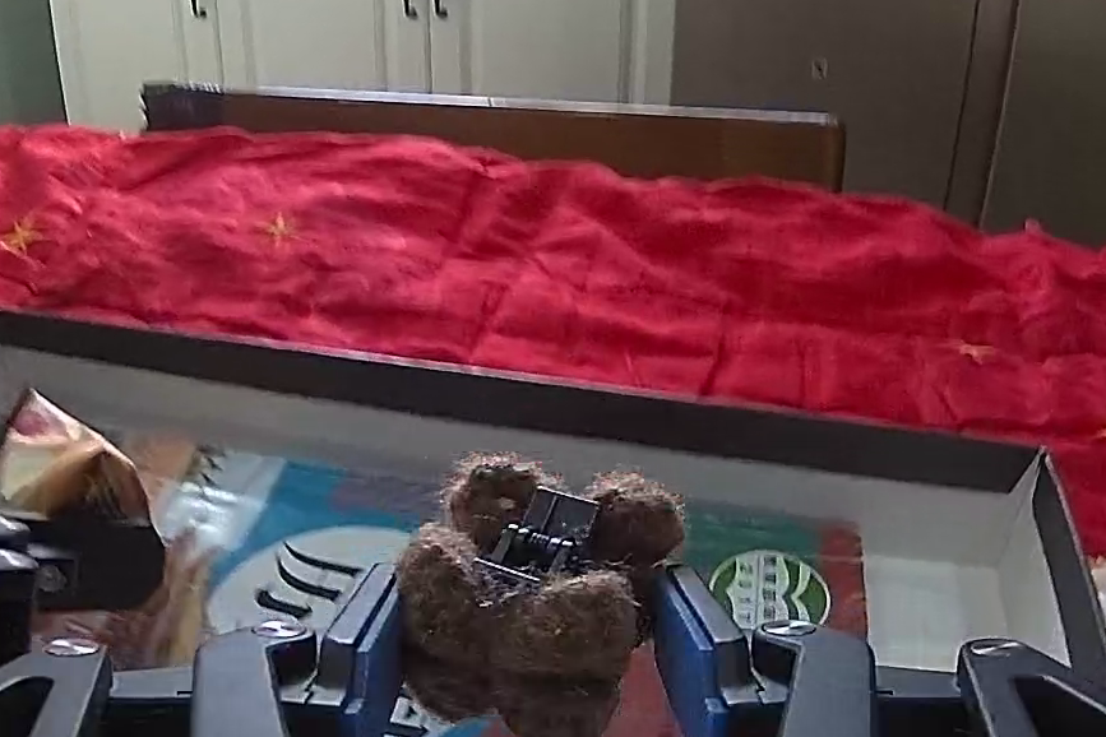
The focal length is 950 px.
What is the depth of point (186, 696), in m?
0.08
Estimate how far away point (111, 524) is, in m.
0.18
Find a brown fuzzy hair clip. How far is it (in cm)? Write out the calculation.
Position in the image: (538, 656)
Edge pixels: (408, 543), (643, 636)
Apparent span = sqrt((643 - 408)^2 + (636 - 543)^2) = 253 px
Actual span ≈ 3.6 cm
Depth = focal length * actual span / apparent span = 950 * 3.6 / 253 = 13.5 cm
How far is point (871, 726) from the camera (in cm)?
7.5
